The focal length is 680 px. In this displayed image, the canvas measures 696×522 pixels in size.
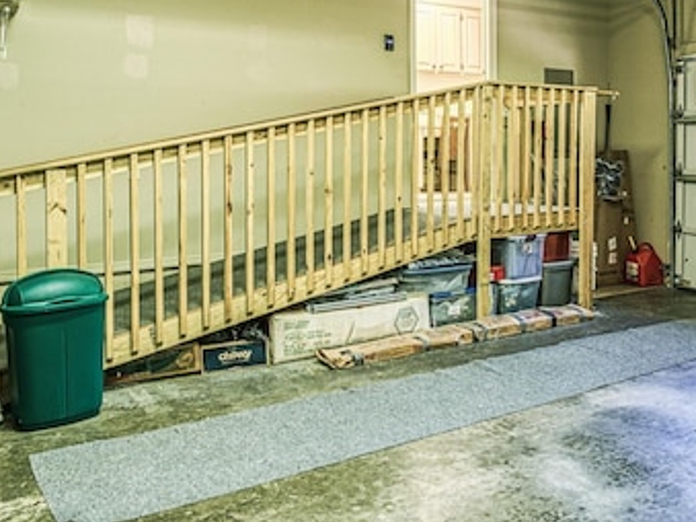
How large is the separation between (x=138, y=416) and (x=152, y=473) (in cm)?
78

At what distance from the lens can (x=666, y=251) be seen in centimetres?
686

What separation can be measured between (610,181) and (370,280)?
10.8 feet

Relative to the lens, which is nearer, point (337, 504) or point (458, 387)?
point (337, 504)

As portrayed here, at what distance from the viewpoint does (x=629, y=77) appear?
7.10 m

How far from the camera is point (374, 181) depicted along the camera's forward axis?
19.6 feet

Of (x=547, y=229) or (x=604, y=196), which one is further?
(x=604, y=196)

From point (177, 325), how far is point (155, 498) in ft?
5.17

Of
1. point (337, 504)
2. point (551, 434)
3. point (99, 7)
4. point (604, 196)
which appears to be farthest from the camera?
point (604, 196)

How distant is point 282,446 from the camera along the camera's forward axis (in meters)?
3.36

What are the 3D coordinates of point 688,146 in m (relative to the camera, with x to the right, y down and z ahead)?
(3.47, -1.15, 6.47)

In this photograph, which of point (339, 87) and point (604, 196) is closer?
point (339, 87)

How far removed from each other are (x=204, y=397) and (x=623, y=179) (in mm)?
5062

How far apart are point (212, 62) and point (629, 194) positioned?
15.0 ft

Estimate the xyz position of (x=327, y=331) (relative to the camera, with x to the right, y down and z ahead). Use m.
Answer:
(-0.12, 0.48, 4.87)

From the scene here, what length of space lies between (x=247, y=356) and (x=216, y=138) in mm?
1420

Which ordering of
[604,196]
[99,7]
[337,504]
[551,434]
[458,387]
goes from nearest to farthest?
[337,504] < [551,434] < [458,387] < [99,7] < [604,196]

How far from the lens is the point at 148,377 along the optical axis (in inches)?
176

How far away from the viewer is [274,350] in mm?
4731

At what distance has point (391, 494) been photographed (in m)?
2.82

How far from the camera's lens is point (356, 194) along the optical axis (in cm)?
585

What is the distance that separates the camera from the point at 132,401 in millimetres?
4114

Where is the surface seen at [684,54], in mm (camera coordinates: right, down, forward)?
(3440, -2107, 6425)
